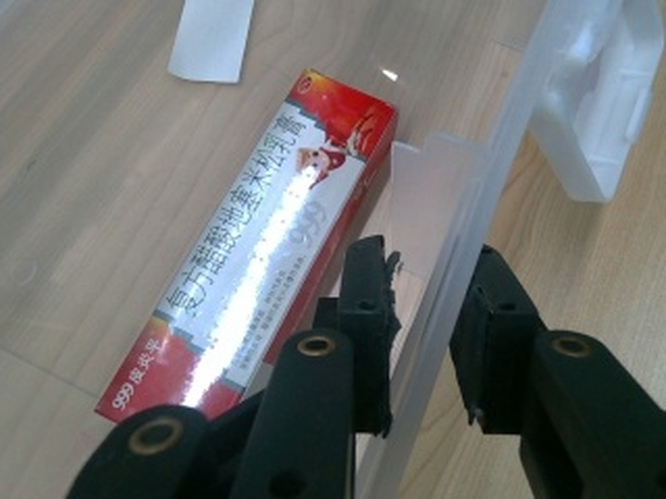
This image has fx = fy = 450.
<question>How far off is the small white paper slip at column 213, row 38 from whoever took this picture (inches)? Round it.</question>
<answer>About 9 inches from the camera.</answer>
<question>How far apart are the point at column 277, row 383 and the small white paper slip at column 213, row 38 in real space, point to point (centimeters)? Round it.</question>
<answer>Approximately 20 centimeters.</answer>
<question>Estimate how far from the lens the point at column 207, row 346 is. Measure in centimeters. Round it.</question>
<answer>It's about 16 centimeters away.</answer>
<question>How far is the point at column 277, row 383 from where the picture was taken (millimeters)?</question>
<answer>That's 65 millimeters.</answer>
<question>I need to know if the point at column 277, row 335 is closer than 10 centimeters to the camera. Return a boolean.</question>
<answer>False</answer>
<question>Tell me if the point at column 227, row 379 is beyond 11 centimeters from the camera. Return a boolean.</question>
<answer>True</answer>
